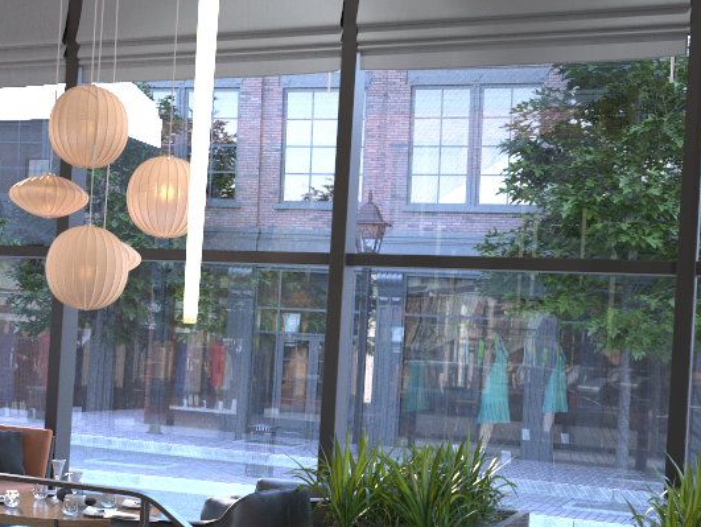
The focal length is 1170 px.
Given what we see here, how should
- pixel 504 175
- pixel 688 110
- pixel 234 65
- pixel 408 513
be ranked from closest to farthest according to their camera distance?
pixel 408 513, pixel 688 110, pixel 504 175, pixel 234 65

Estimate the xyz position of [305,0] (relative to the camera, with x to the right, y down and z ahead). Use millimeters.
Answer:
(-297, -1688, 7670)

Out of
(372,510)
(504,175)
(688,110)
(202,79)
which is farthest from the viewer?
(504,175)

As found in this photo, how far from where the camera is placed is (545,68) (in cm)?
735

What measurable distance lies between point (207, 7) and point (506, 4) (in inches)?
174

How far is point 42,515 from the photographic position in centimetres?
614

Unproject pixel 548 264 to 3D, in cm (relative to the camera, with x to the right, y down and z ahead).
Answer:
(116, 1, 709)

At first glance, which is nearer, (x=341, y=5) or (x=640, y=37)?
(x=640, y=37)

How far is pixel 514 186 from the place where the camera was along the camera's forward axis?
735 cm

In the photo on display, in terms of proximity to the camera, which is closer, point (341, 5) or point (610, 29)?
point (610, 29)

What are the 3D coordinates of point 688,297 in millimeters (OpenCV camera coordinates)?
(1875, 199, 6773)

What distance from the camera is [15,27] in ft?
27.5

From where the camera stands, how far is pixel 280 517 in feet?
17.9

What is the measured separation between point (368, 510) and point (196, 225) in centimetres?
288

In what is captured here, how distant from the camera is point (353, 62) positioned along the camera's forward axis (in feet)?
24.7

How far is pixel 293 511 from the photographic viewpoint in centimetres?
559

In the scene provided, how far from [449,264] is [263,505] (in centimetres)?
242

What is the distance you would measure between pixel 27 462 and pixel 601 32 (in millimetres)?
4643

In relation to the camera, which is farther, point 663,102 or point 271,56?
point 271,56

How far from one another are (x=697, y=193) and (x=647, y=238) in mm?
410

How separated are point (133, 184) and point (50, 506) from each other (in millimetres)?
1912

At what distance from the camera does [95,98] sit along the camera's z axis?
6.62 meters

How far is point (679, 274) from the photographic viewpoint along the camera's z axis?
6.80 m
